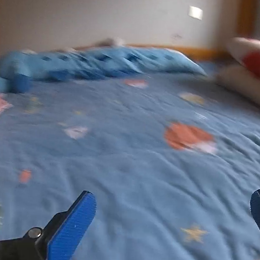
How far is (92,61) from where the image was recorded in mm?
1120

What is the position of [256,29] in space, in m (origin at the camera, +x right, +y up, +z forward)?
(0.987, 0.866, 1.175)

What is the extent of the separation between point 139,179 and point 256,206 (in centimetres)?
29.6

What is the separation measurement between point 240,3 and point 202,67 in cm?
78.2

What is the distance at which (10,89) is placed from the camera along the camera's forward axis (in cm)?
96.4

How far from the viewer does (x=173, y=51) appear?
120.9 cm

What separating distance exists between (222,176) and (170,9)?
1.329 metres

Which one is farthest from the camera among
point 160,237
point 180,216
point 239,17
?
point 239,17

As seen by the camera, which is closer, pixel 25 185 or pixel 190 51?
pixel 25 185

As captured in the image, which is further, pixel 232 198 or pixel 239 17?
pixel 239 17

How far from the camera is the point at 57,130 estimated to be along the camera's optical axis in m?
0.573

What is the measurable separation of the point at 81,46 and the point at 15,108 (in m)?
0.677

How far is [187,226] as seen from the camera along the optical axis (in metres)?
0.273

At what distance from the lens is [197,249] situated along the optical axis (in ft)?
0.776

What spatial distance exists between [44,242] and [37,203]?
29.7 cm

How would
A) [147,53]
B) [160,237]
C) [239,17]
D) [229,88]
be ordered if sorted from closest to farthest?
[160,237]
[229,88]
[147,53]
[239,17]

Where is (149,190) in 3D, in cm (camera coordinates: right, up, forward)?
(3.4, -11.3, 34.6)

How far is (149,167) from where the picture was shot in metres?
0.406

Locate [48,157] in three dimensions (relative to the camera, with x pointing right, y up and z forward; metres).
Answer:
(-0.205, -0.065, 0.449)

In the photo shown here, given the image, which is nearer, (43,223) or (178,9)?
(43,223)

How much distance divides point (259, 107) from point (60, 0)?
139.4cm

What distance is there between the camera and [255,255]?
21.2cm

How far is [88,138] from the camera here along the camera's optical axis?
529mm
